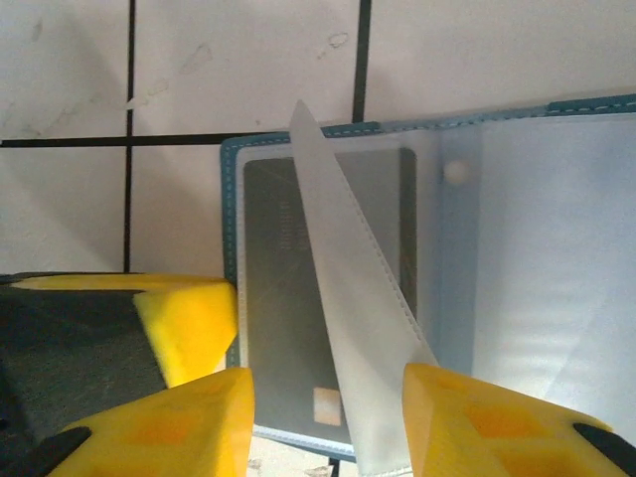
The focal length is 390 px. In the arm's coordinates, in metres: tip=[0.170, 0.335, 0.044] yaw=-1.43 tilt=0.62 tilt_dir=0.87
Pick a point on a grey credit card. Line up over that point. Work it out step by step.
Grey credit card: pixel (283, 298)
Where the gripper would land: (371, 349)
Offset right in the picture ≈ -0.024 m
Offset up in the picture ≈ 0.018 m
Picture right, in the arm's axes = (cos(yaw), sin(yaw)) = (cos(-1.43), sin(-1.43)) = (0.140, -0.990)
Picture up, in the arm's axes = (-sin(yaw), cos(yaw)) = (0.990, 0.140)
Move = offset right × picture right + offset up × picture up = -0.024 × (0.140, -0.990) + 0.018 × (0.990, 0.140) = (0.014, 0.026) m
Target = tip + move = (0.170, 0.335) + (0.014, 0.026) = (0.184, 0.361) m
Distance to move = √(0.014² + 0.026²) = 0.030 m
Already lined up (within 0.02 m)? 0.030 ≥ 0.02, so no
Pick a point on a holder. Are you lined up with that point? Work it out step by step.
Holder: pixel (231, 199)
Where the gripper would land: (371, 349)
Offset right in the picture ≈ -0.049 m
Offset up in the picture ≈ 0.050 m
Picture right, in the arm's axes = (cos(yaw), sin(yaw)) = (cos(-1.43), sin(-1.43)) = (0.140, -0.990)
Picture up, in the arm's axes = (-sin(yaw), cos(yaw)) = (0.990, 0.140)
Move = offset right × picture right + offset up × picture up = -0.049 × (0.140, -0.990) + 0.050 × (0.990, 0.140) = (0.043, 0.056) m
Target = tip + move = (0.170, 0.335) + (0.043, 0.056) = (0.213, 0.391) m
Distance to move = √(0.043² + 0.056²) = 0.071 m
Lined up (within 0.02 m)? 0.071 ≥ 0.02, so no
